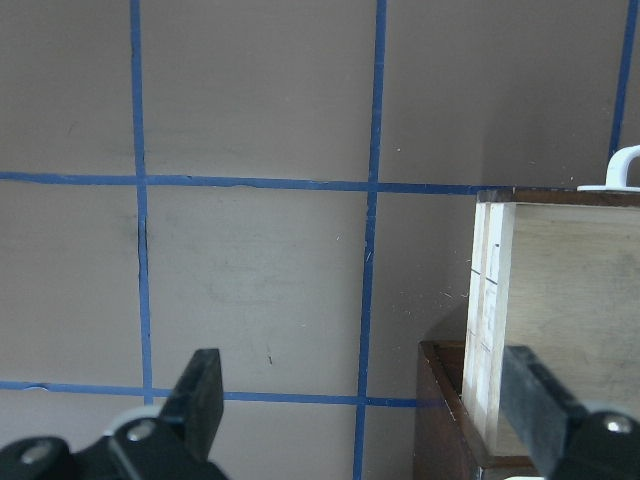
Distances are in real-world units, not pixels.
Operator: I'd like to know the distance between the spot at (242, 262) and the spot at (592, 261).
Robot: about 32.5 cm
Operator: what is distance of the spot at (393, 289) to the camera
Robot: about 49.7 cm
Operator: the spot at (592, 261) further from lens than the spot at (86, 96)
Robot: nope
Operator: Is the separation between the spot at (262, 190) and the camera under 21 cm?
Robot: nope
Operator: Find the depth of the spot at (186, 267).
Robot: about 49.8 cm
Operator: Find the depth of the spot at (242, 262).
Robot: about 49.6 cm
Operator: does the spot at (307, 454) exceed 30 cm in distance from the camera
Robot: yep
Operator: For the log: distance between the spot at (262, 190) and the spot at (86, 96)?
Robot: about 20.0 cm
